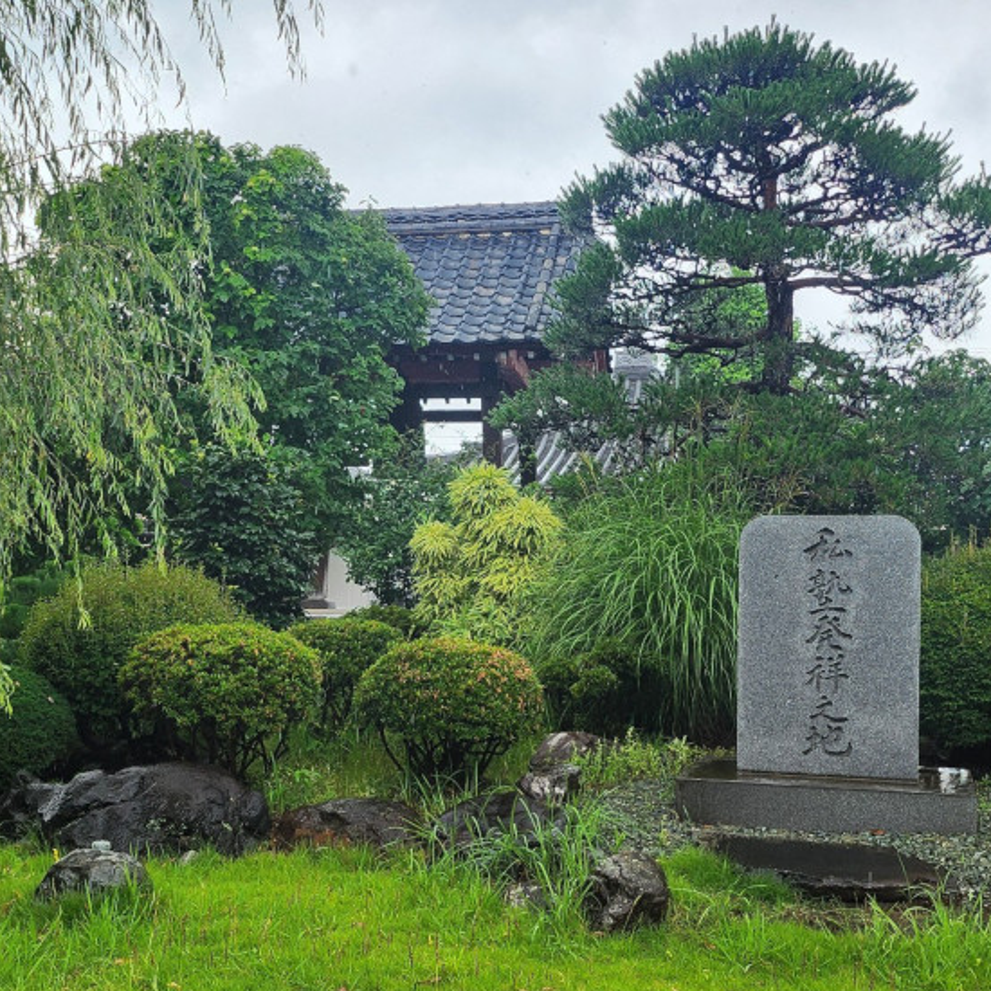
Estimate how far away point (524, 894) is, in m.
5.066
